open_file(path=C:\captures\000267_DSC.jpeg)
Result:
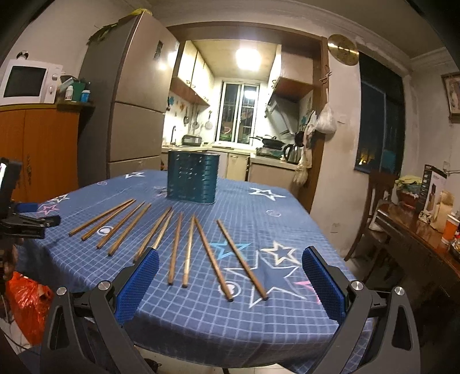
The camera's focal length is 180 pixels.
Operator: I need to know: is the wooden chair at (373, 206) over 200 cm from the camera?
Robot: no
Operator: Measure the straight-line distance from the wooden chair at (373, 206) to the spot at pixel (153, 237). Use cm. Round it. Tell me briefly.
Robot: Somewhere around 180 cm.
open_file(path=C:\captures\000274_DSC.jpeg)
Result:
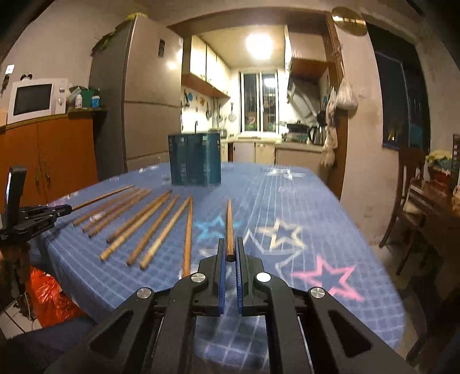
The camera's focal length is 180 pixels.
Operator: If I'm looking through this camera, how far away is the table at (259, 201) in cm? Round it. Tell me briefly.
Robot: Around 34 cm.
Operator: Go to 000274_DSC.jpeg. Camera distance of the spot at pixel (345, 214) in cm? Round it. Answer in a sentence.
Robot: I'd say 27 cm.
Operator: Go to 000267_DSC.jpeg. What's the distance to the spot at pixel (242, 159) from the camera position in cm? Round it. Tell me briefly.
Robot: Roughly 305 cm from the viewpoint.
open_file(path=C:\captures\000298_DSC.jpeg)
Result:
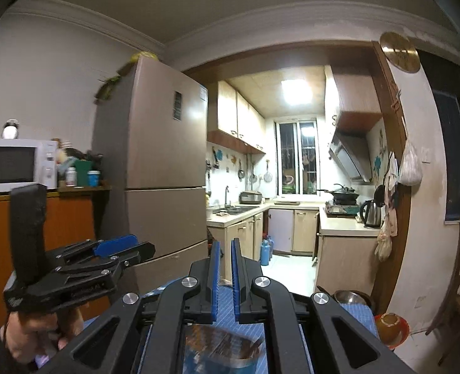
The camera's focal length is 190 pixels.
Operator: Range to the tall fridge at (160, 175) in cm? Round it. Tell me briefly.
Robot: 89 cm, roughly.
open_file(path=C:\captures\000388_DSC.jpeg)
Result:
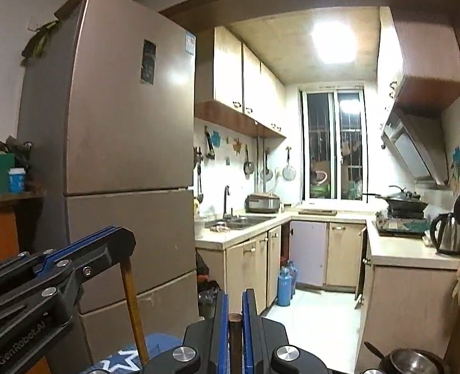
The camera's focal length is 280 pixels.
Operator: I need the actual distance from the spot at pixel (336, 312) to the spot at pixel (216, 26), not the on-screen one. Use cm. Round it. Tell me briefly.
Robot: About 239 cm apart.
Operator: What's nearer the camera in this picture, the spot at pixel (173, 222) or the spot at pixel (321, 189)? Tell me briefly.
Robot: Closer: the spot at pixel (173, 222)
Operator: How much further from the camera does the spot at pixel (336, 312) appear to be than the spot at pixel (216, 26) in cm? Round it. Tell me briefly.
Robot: Around 67 cm deeper.
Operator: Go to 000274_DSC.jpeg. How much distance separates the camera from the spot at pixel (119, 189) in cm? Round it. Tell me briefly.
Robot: 44 cm or so.
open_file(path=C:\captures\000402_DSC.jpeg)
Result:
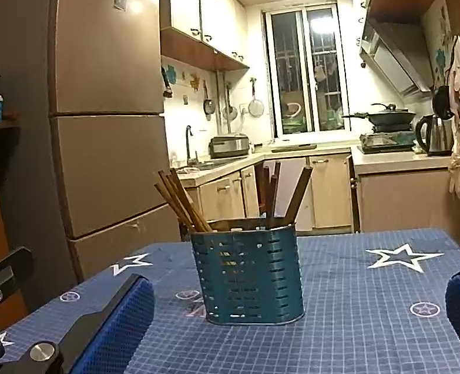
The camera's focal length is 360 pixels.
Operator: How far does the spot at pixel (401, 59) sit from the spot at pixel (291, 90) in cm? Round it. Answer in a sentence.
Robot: I'd say 170 cm.
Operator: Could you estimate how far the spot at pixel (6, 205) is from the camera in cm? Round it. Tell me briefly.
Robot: Approximately 109 cm.
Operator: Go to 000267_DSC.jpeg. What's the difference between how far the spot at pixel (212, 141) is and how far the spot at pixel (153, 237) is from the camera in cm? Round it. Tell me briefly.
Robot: 320 cm behind.
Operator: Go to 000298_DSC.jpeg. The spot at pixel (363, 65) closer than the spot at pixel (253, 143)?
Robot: yes
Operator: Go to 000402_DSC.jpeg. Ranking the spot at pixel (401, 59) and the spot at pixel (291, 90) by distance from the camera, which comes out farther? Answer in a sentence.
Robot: It's the spot at pixel (291, 90).
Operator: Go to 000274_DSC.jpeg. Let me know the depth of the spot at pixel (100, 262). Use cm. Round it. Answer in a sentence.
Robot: Its depth is about 16 cm.
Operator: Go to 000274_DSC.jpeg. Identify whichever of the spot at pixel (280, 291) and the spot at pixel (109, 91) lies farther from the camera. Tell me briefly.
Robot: Looks like the spot at pixel (109, 91).
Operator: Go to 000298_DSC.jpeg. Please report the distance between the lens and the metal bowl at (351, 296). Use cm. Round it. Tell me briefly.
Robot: 104 cm or so.
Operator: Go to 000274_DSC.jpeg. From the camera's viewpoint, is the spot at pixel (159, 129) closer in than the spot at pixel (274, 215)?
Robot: no
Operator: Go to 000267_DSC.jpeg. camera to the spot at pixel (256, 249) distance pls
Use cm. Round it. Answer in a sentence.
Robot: It's 30 cm away.
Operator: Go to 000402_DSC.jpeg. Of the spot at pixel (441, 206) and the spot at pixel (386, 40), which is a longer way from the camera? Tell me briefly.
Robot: Farther: the spot at pixel (386, 40)
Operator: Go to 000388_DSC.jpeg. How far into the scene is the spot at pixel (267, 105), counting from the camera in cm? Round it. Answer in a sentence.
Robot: The camera is 264 cm from the spot at pixel (267, 105).
